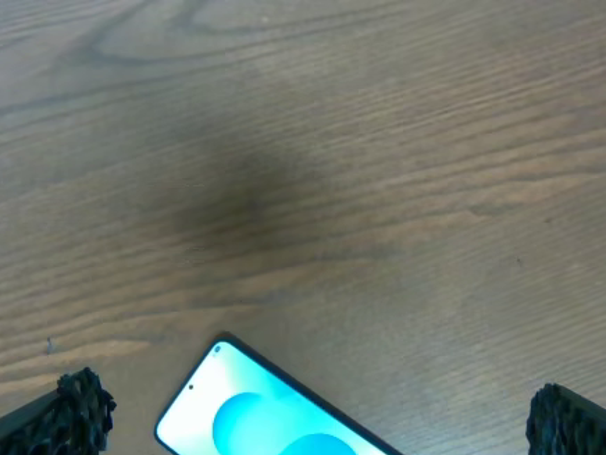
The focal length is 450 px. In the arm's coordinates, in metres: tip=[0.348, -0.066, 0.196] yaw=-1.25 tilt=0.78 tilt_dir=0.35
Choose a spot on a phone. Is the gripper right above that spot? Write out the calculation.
Phone: at (268, 443)
Where the gripper would land: (324, 406)
Gap right in the image ≈ -0.033 m
Gap up in the image ≈ -0.022 m
Image right, in the arm's axes = (cos(yaw), sin(yaw)) = (cos(-1.25), sin(-1.25)) = (0.315, -0.949)
Image up, in the arm's axes = (-sin(yaw), cos(yaw)) = (0.949, 0.315)
Move = gap right × image right + gap up × image up = -0.033 × (0.315, -0.949) + (-0.022) × (0.949, 0.315) = (-0.031, 0.024) m
Goal = tip + move = (0.348, -0.066) + (-0.031, 0.024) = (0.317, -0.042) m
Distance to move = √((-0.031)² + 0.024²) = 0.039 m
Lined up (within 0.02 m)? 0.039 ≥ 0.02, so no
